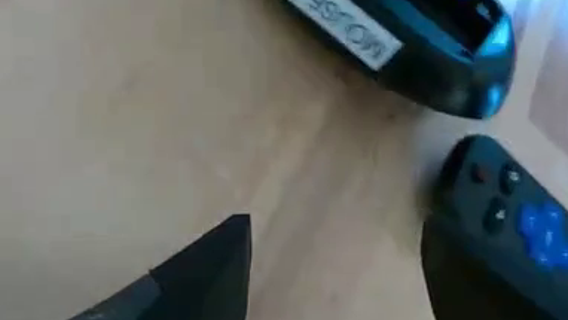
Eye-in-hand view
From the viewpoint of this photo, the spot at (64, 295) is 0.111 m away.
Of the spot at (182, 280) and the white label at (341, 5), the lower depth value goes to the spot at (182, 280).
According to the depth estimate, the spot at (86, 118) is 0.124 m from the camera.
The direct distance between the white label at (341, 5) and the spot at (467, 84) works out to 0.049 m.
